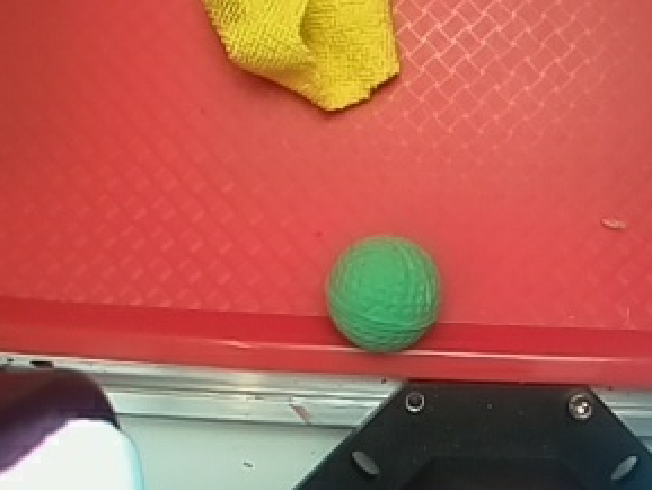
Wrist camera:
Give the depth of the green ball at (382, 290) relative to the camera. (in inches) Answer: 10.2 inches
Distance from the green ball at (382, 290) to the spot at pixel (235, 290)? (in inches) Answer: 2.5 inches
Say the depth of the spot at pixel (305, 333). (in inches) Answer: 11.2 inches
What depth would a depth sensor at the camera report for the red tray at (646, 116)? (in inches) Answer: 10.9 inches
Give the 3D distance separating the red tray at (646, 116) and the spot at pixel (113, 184). (in inches) Answer: 8.3 inches
Camera-to-spot at pixel (621, 111) range? (in inches) Answer: 10.9 inches
